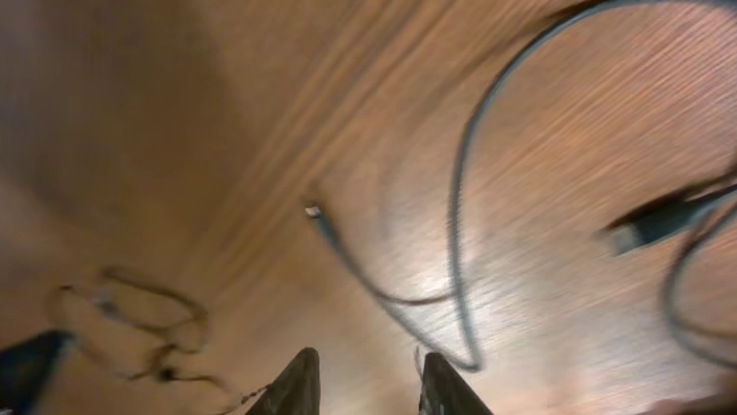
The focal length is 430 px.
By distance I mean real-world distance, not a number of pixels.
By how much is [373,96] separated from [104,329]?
0.448 m

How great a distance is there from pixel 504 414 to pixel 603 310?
0.162 metres

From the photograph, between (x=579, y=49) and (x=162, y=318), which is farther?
(x=162, y=318)

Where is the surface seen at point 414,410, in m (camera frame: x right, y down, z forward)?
(0.044, 0.194, 0.407)

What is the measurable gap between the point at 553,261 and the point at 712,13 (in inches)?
5.42

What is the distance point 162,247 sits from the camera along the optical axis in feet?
1.123

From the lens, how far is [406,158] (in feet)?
0.742

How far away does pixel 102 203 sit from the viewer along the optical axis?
1.067 feet

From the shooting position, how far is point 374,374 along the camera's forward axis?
38.1 cm

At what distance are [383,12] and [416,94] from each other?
0.039m

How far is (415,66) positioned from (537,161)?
0.243 ft

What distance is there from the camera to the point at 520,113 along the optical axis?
0.194 m

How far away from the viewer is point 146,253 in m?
0.354

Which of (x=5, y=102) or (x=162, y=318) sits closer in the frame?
(x=5, y=102)

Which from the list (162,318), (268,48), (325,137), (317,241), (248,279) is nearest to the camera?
(268,48)

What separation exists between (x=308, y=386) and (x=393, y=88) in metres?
0.155

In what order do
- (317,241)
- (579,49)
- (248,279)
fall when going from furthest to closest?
(248,279) → (317,241) → (579,49)

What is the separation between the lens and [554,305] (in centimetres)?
26.7

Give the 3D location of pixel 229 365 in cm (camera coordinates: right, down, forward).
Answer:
(-14.6, 16.6, 45.2)

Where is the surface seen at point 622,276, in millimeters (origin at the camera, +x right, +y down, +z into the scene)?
(143, 39, 238)

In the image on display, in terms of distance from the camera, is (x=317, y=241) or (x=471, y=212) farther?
(x=317, y=241)

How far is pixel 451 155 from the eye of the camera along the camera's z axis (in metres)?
0.217

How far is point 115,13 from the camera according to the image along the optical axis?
218 mm
